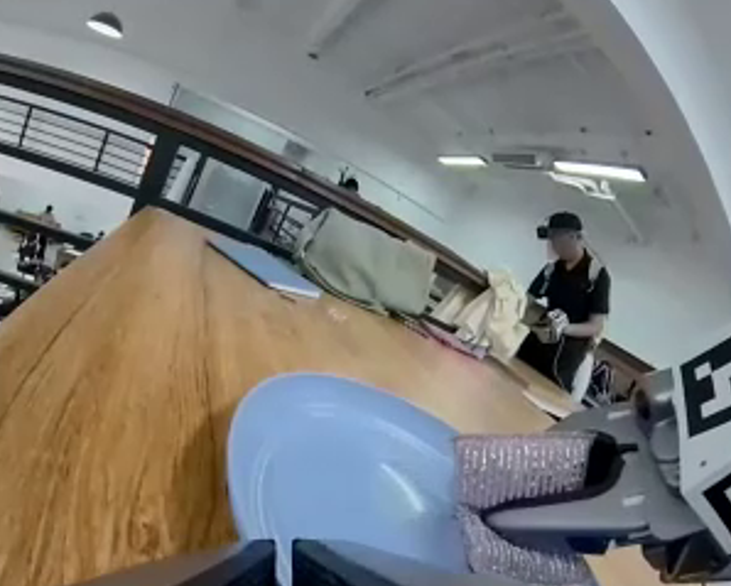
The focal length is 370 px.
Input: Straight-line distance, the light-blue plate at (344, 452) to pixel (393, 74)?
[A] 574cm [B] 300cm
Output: A
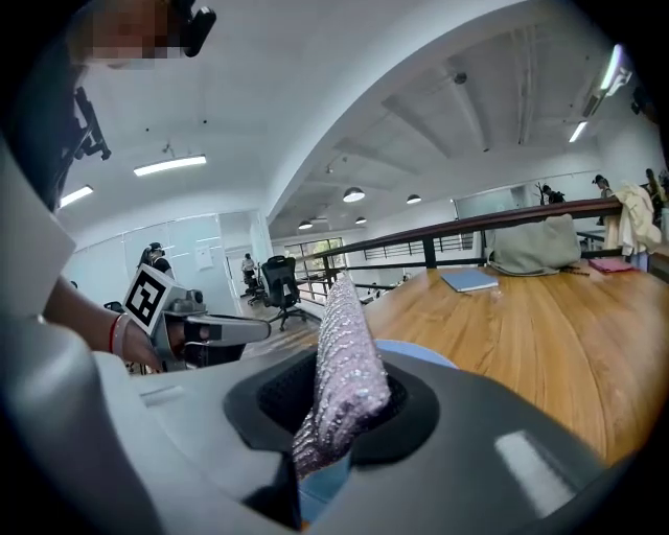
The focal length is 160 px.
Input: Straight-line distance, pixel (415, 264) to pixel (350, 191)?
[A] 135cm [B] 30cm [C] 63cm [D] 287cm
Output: D
